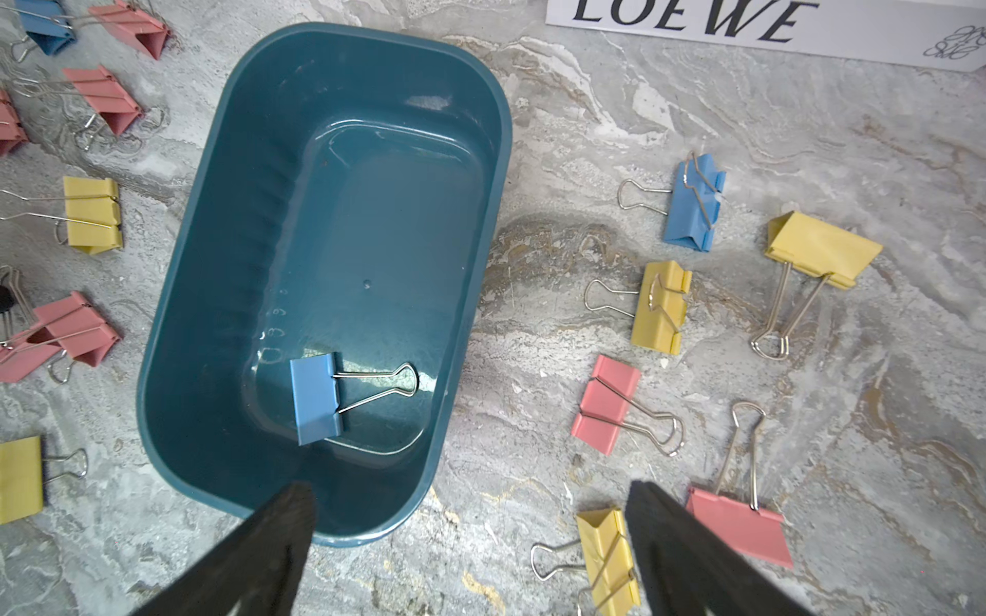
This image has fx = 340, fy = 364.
### What's the spacing between the jaw tips and the yellow binder clip at (x=809, y=245)? (Unit: centimeters)
About 24.6 cm straight-line.

### The pink clip at (x=97, y=84), left of the hand or right of it?
Left, as far as I can tell.

### How much farther forward along the gripper's axis is the pink clip at (x=97, y=84) than the fingertips? (Unit: centimeters)
The pink clip at (x=97, y=84): 24.3 cm.

